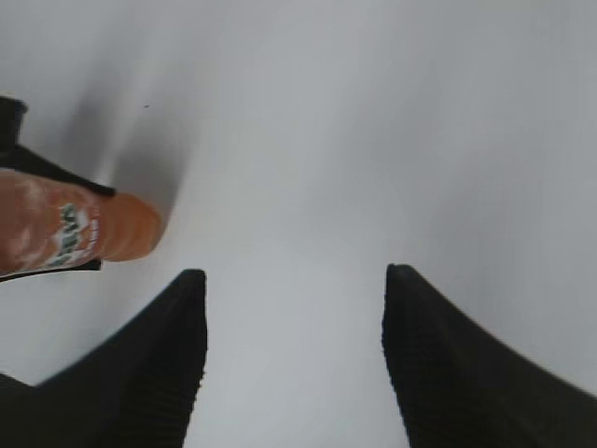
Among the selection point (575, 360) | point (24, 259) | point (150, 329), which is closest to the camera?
point (150, 329)

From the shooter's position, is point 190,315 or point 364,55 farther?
point 364,55

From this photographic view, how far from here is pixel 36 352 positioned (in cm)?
42.6

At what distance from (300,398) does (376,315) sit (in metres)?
0.098

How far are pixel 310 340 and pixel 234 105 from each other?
0.223m

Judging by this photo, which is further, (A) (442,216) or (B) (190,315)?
(A) (442,216)

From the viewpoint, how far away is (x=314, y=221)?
1.345 ft

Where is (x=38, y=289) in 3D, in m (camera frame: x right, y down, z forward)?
(-0.243, 0.077, 0.429)

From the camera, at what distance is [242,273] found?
1.353 ft

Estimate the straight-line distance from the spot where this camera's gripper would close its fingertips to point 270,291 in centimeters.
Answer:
29.4

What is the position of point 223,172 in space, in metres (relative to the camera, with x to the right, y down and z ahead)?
(-0.071, -0.032, 0.420)

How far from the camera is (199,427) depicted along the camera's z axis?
0.409 meters

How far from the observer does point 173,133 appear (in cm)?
42.7

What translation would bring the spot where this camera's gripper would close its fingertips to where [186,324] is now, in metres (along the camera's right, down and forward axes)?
(-0.024, 0.000, -0.022)

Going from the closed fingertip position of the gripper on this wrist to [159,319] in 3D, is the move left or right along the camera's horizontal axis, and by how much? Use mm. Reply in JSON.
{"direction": "left", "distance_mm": 27}

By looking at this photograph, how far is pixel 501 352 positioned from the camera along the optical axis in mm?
80

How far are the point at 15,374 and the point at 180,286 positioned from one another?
16.58 inches

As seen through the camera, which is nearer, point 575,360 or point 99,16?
point 575,360

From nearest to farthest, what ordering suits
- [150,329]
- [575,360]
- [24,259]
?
[150,329], [24,259], [575,360]

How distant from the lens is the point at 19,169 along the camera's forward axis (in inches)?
12.53

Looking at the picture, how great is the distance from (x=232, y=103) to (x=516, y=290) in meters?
0.299

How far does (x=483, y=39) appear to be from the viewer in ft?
1.331

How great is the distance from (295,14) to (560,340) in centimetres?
36.5

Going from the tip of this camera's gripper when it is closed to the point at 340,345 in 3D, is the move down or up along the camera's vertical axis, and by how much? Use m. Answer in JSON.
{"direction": "down", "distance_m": 0.096}

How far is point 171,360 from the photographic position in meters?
0.091

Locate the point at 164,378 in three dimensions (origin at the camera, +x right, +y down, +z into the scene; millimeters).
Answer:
(-26, 32, 87)

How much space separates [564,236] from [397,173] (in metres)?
0.149
